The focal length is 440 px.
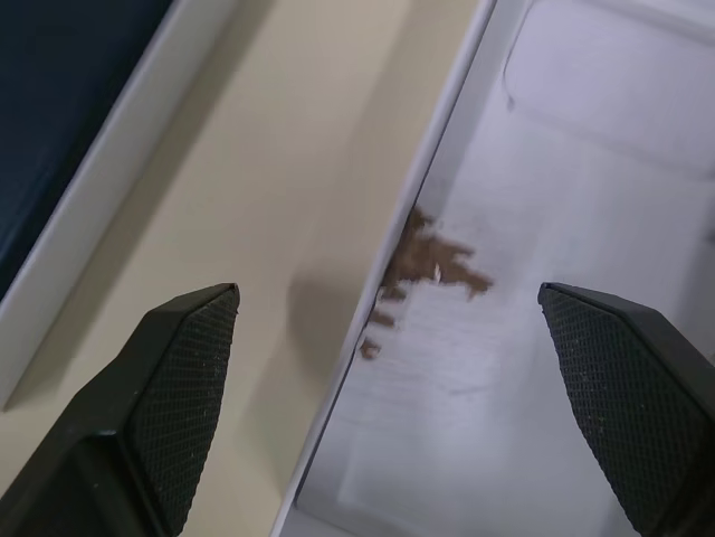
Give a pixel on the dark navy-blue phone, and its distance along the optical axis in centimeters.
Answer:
(56,100), 10.3 centimeters

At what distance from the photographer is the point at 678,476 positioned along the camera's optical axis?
60 mm

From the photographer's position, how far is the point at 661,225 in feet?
0.44

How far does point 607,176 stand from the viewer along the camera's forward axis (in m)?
0.14

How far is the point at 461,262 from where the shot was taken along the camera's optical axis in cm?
13.4

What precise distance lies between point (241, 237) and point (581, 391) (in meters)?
0.10

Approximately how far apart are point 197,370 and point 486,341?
8.7cm

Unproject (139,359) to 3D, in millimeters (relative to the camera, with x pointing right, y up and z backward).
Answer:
(-31, -13, -64)

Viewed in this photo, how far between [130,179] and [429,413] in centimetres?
11.2

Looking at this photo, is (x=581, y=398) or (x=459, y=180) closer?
(x=581, y=398)

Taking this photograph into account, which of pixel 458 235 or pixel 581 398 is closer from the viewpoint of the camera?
pixel 581 398

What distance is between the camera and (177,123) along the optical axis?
0.450 ft

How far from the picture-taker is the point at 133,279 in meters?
0.13

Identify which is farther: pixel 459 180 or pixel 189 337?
pixel 459 180

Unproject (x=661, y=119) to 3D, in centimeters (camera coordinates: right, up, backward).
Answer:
(9.8, 4.7, -13.8)

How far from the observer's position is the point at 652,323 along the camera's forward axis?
0.07 m

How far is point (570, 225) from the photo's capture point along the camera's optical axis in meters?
0.14

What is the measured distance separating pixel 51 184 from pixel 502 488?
0.14 m
